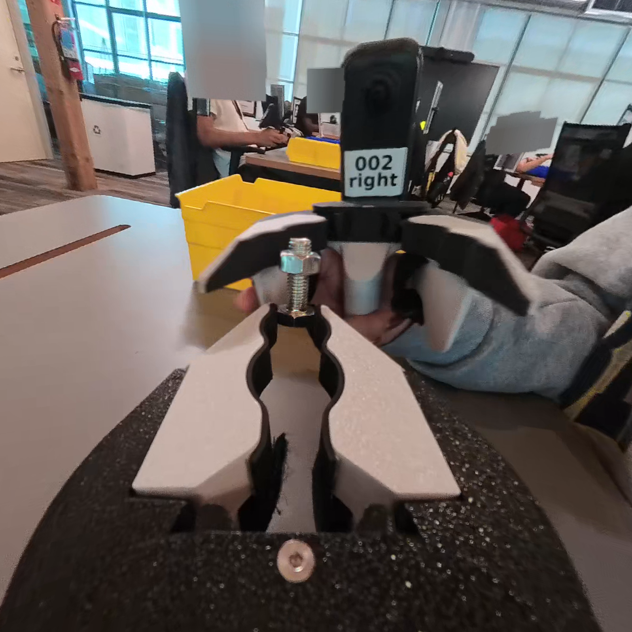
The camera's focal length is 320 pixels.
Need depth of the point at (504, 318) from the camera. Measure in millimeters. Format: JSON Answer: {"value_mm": 270}
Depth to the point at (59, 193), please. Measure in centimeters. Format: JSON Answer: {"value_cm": 286.1}
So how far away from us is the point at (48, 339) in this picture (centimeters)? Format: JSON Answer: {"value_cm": 25.7}
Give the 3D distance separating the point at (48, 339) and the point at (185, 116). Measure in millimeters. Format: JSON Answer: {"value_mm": 1913}
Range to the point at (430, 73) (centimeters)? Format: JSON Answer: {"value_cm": 480.6}
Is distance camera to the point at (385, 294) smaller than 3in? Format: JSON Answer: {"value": false}
